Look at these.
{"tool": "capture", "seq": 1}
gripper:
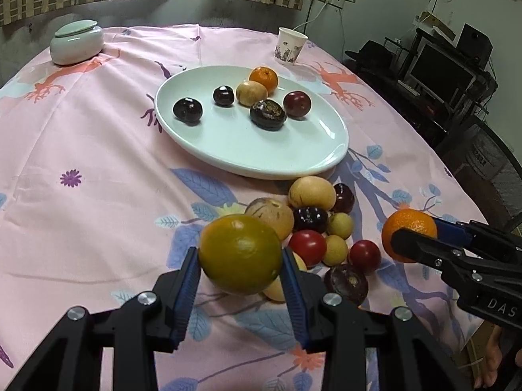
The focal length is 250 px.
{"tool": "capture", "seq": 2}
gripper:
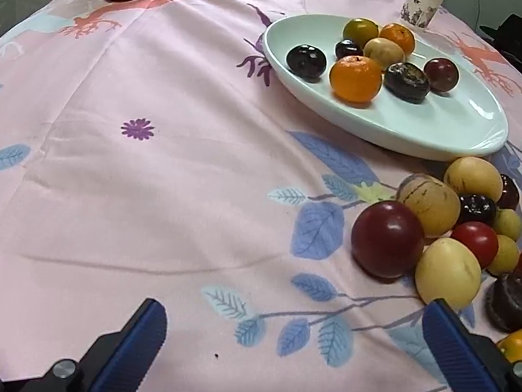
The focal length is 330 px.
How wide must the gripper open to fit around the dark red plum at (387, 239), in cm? 3.9
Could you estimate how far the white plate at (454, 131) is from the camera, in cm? 28.4
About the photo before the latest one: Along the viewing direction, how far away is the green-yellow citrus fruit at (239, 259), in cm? 10.0
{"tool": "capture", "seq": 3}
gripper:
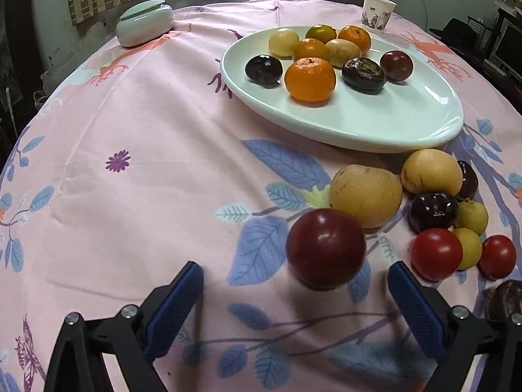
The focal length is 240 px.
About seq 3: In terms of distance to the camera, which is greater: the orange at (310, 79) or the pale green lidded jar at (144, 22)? pale green lidded jar
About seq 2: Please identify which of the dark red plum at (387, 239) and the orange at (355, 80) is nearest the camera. dark red plum
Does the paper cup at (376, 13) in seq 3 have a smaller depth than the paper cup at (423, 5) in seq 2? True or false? True
